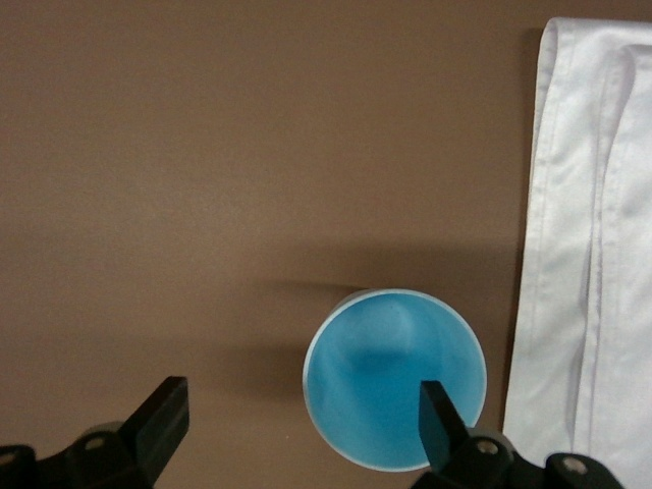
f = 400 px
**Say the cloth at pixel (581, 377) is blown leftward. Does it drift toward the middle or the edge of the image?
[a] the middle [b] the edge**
a

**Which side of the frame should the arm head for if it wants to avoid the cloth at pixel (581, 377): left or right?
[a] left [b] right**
a

